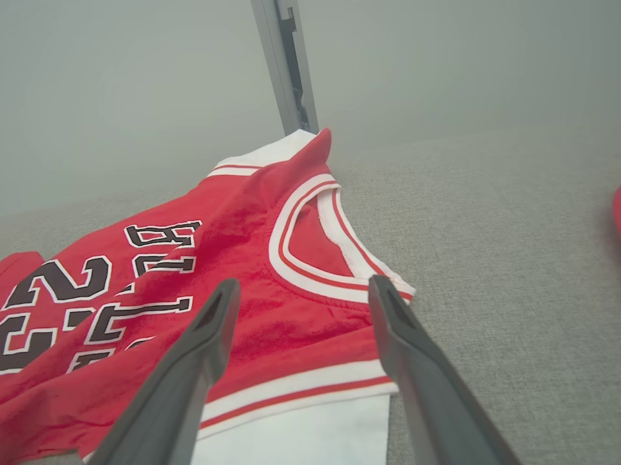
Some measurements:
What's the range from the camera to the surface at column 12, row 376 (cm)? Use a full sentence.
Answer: The surface at column 12, row 376 appears at a camera distance of 18.5 centimetres.
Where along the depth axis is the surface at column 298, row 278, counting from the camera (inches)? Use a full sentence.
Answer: The surface at column 298, row 278 sits 8.2 inches from the camera.
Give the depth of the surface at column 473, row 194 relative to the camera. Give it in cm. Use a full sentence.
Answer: The camera is separated from the surface at column 473, row 194 by 26.4 centimetres.
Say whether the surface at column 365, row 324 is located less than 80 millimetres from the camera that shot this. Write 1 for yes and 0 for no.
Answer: 0
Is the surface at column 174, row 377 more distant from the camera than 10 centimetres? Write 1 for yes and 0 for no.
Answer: 0
